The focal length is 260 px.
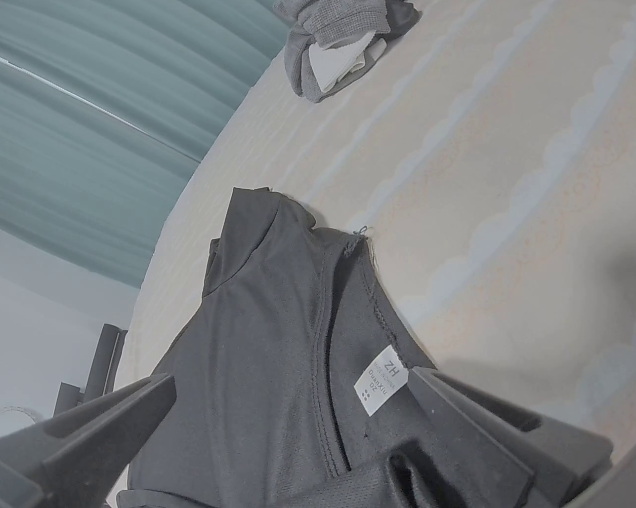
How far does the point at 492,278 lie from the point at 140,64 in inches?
64.76

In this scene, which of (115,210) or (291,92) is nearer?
(291,92)

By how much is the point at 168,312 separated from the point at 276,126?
0.441 m

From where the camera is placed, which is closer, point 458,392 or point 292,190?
point 458,392

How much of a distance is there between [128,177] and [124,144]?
25.1 centimetres

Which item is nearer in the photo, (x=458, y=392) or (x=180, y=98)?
(x=458, y=392)

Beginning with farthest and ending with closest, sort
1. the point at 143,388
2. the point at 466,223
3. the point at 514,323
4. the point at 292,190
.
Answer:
the point at 292,190, the point at 466,223, the point at 514,323, the point at 143,388

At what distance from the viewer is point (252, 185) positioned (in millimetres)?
386

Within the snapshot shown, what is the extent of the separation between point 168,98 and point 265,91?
904 mm

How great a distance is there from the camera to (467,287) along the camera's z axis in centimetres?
11.5

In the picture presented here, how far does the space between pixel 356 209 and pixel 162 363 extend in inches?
16.82

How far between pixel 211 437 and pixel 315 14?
0.460 metres

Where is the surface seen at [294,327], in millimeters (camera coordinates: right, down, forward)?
(-17, 55, 187)

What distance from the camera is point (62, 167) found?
118.7 centimetres

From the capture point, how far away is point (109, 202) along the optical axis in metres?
1.498

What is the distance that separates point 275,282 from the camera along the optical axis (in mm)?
226

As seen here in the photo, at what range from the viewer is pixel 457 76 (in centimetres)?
16.0

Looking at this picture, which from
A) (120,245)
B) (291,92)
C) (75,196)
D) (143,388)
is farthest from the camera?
(120,245)

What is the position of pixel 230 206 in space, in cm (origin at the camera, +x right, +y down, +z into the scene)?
(-11.7, -6.5, 32.8)

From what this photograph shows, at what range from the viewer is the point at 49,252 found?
5.298 feet

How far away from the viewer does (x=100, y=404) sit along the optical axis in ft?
0.168

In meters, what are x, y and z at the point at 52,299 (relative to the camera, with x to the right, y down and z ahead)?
(-2.351, 0.431, 1.536)

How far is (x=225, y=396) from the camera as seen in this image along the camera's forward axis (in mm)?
211
